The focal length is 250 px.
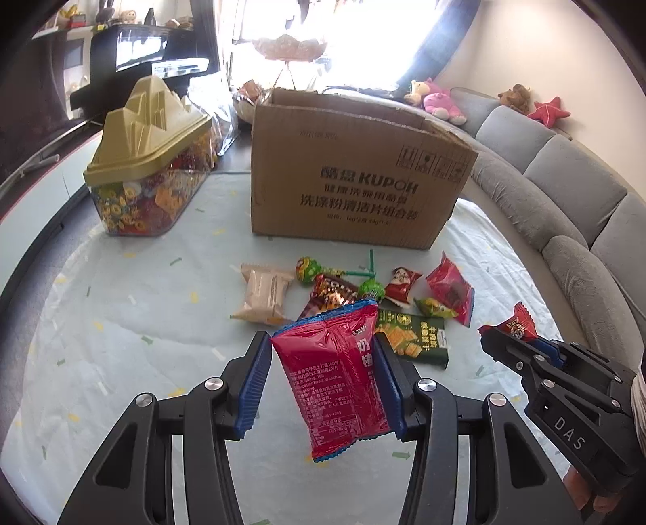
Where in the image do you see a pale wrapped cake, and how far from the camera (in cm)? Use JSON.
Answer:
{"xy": [265, 297], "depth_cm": 19.3}

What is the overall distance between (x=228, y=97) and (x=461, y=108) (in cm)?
231.7

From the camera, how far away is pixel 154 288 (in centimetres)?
20.7

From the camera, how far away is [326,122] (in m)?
0.184

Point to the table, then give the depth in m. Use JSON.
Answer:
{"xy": [121, 323], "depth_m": 0.174}

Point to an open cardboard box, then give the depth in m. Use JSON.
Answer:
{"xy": [355, 190], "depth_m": 0.239}

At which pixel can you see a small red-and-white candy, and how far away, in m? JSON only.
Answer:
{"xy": [402, 283], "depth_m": 0.237}

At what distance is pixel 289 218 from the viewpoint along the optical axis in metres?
0.262

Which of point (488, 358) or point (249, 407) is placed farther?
point (488, 358)

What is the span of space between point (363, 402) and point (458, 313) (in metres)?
0.182

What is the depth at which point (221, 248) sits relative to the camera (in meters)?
0.257

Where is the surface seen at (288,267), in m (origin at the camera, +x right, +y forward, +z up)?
(-0.032, 0.254, 0.007)

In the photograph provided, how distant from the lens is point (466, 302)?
0.773 ft

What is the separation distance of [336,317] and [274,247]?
172mm

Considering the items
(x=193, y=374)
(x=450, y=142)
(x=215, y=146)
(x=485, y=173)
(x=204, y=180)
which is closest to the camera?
(x=193, y=374)

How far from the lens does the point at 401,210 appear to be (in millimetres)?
260

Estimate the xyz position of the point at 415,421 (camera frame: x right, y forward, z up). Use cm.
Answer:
(3.0, 6.3, -4.5)

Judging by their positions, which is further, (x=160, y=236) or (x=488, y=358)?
(x=160, y=236)

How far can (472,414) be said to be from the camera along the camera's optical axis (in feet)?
0.201

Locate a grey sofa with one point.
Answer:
[565, 194]

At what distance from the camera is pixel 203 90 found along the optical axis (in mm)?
377

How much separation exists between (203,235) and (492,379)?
14.00 inches

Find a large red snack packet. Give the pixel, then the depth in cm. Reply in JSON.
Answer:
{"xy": [337, 376], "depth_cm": 10.5}
